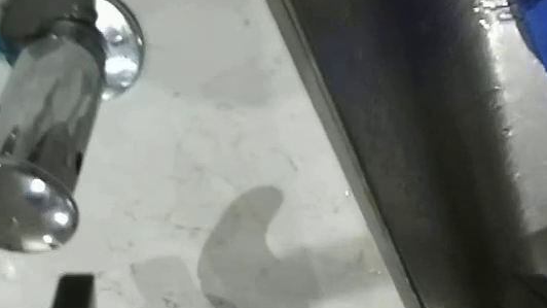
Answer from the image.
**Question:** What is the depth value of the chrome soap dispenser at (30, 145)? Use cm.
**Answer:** 20.0cm

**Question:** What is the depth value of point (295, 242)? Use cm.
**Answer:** 32.9cm

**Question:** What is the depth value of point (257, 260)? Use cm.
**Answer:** 33.7cm

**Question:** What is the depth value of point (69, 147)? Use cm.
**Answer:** 21.1cm

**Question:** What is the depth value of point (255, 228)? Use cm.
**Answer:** 32.4cm

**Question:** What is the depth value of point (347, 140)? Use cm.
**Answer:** 29.8cm

